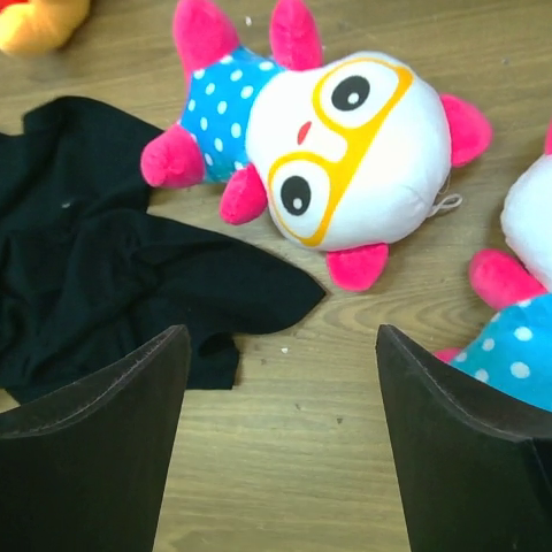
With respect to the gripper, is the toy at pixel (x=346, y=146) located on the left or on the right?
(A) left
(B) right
B

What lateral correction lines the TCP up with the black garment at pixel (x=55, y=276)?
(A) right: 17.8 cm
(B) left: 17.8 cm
B

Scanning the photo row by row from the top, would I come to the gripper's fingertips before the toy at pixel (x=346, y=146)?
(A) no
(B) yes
A

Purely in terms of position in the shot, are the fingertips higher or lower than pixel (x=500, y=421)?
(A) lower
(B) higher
B

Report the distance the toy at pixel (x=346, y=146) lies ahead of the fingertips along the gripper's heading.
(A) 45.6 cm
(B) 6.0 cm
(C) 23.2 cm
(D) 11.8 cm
D

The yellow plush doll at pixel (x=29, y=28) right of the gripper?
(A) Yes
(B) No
B

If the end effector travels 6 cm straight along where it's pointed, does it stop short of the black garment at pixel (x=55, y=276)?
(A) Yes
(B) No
A

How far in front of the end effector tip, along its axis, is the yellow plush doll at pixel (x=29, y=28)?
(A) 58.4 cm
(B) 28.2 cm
B

